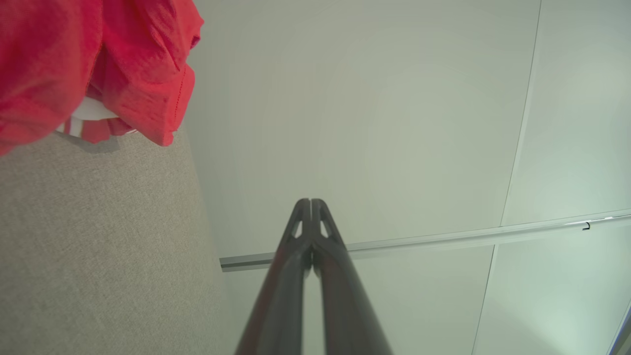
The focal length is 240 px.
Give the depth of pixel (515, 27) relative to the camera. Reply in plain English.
Along the camera's viewing axis, pixel (515, 27) is 0.617 meters out.

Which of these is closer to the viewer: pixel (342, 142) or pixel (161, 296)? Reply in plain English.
When pixel (342, 142) and pixel (161, 296) are compared by distance to the camera, the closer is pixel (161, 296).

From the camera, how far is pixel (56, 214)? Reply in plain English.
The picture puts pixel (56, 214) at a depth of 0.154 meters.

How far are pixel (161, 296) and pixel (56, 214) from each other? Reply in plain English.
distance from pixel (161, 296) to pixel (56, 214) is roughly 0.142 meters

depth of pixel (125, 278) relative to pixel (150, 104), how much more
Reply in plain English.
The depth offset of pixel (125, 278) relative to pixel (150, 104) is 0.051 meters.

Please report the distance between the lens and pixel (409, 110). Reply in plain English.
Relative to the camera, pixel (409, 110) sits at a depth of 0.681 meters.

